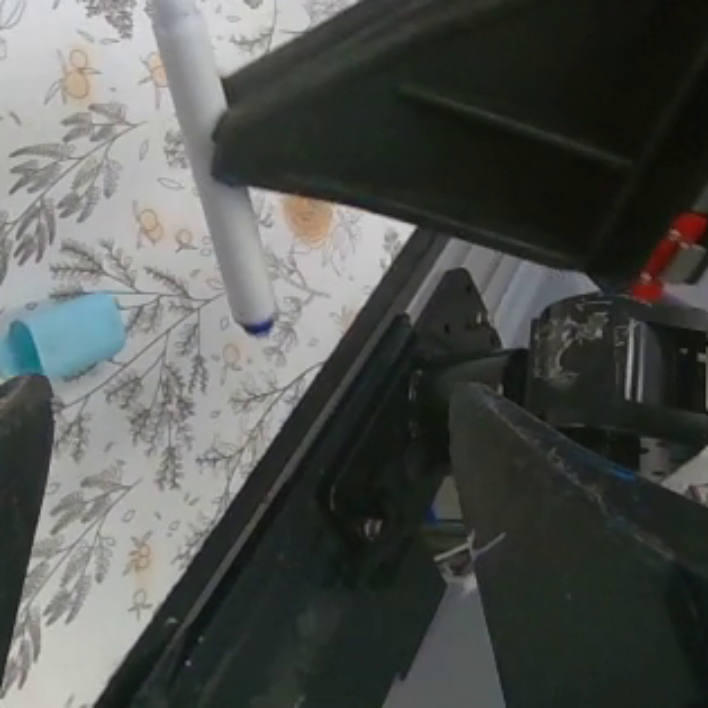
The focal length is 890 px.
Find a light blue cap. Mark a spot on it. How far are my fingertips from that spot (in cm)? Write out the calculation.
Where the fingertips would meet: pixel (248, 400), depth ≈ 14.9 cm
Light blue cap: pixel (57, 340), depth ≈ 29.5 cm
Ahead = object depth − fingertip depth = 29.5 − 14.9 = 14.6 cm
Right of the fingertips ≈ -6.5 cm
Down from the fingertips ≈ -0.2 cm
Straight-line distance = √(ahead² + right² + down²) = √(14.6² + (-6.5)² + (-0.2)²) = 16.0 cm
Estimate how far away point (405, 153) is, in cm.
16.5
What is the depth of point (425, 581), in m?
0.471
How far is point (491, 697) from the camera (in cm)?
51.0
